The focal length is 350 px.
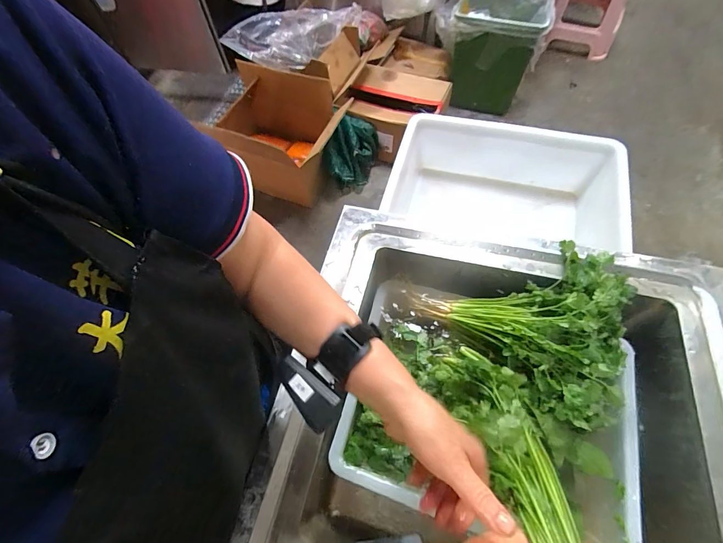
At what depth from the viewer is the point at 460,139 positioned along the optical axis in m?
0.882

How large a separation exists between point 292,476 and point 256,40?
1.608 m

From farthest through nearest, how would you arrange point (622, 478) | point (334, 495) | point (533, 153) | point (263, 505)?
point (533, 153) → point (334, 495) → point (622, 478) → point (263, 505)

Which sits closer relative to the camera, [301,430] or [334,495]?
[301,430]

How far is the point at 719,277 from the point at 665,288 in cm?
8.1

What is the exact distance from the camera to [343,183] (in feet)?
5.149

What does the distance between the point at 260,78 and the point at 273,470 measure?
164.1 centimetres

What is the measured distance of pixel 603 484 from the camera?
0.467 m

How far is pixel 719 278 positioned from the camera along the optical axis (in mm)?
515

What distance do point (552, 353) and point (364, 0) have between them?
6.820 ft

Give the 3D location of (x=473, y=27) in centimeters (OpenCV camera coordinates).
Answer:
(47.7, -103.5, 147.1)

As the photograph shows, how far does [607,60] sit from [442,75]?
984 millimetres

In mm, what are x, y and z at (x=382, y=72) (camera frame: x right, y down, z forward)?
(97, -940, 1633)

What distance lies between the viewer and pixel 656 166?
1528 mm

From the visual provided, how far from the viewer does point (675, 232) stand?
143.3cm

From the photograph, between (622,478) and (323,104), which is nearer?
(622,478)

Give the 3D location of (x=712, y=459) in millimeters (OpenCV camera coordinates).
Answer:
(410, 220, 404)

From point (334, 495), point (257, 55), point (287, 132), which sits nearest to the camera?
point (334, 495)

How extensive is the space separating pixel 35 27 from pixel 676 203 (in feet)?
6.609

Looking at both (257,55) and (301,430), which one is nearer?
(301,430)

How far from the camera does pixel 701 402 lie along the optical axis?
434 mm

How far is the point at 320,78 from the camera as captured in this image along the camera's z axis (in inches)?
55.64

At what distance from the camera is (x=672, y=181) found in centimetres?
151.7
